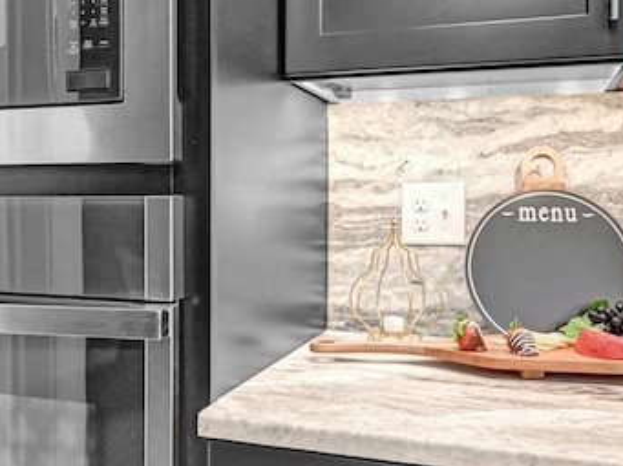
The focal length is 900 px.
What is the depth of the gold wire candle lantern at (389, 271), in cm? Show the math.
Edges: (390, 224), (440, 315)
Actual size ≈ 20.0 cm
Size in pixels = √((440 - 390)² + (315 - 224)²) = 104 px
Distance = focal length · actual size / size in pixels = 900 · 20.0 / 104 = 173.1 cm
